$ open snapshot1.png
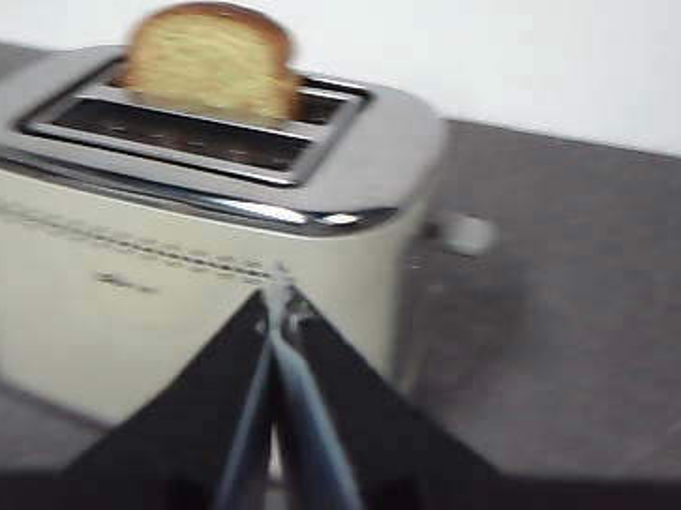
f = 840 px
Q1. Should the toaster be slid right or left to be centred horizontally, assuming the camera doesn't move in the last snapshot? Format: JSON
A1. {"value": "right"}

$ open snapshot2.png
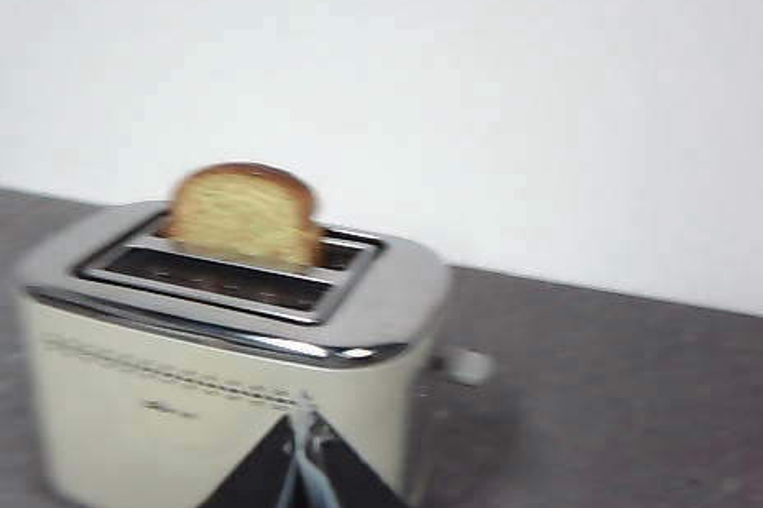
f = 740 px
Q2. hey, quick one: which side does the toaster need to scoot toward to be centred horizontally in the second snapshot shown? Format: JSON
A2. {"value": "right"}

